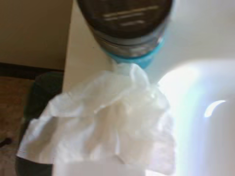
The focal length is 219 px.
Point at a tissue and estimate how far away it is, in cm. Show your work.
Pixel: (106, 118)
Edge pixels: (95, 160), (102, 72)
Size in the image = √((102 - 95)² + (160 - 72)²) = 88 px
True size ≈ 10.1 cm
Distance = focal length × true size / size in the image = 219 × 10.1 / 88 = 25.1 cm
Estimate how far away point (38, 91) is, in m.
0.757
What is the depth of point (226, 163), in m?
0.300
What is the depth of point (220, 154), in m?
0.302
